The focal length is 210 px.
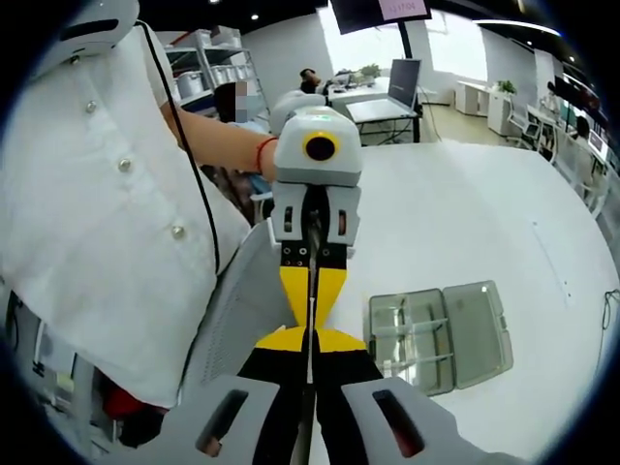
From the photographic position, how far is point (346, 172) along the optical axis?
16.8 cm

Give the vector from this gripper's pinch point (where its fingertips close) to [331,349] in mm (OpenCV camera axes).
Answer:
(6, -10, -41)

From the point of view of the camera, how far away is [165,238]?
158mm

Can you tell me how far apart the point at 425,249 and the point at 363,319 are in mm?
190

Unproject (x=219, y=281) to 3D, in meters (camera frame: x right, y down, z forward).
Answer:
(-0.121, 0.059, 0.249)

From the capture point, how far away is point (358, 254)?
40.3 centimetres

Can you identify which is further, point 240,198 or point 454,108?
point 454,108

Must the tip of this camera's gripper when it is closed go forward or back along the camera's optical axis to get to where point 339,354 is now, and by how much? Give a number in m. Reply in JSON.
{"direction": "back", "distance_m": 0.046}

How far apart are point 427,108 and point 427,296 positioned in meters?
4.675

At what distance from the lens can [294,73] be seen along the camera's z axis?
115.09 inches

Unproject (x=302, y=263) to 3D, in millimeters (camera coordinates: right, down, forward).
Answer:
(-6, 20, 151)

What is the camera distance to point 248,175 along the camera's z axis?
38.83 inches

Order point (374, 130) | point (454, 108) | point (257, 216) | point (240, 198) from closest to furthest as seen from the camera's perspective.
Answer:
point (240, 198)
point (257, 216)
point (374, 130)
point (454, 108)

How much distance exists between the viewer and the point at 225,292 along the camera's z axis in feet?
0.806

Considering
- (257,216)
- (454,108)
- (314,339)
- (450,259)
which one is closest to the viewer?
(314,339)

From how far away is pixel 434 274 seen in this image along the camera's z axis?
0.325 meters

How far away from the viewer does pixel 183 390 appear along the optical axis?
14.4 centimetres

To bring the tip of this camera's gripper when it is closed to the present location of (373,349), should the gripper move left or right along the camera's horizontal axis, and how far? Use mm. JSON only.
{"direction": "right", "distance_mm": 81}

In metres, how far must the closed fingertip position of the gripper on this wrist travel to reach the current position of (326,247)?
0.064

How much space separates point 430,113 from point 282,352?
4.437m

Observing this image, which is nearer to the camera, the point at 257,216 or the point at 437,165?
the point at 437,165

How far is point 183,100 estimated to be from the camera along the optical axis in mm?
1173

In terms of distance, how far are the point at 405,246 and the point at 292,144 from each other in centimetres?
32.8

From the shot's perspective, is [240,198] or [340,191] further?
[240,198]

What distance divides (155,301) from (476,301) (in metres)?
0.425

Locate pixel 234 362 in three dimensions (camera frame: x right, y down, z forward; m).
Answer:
(-0.103, 0.170, 0.226)

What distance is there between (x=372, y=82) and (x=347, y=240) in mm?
3088
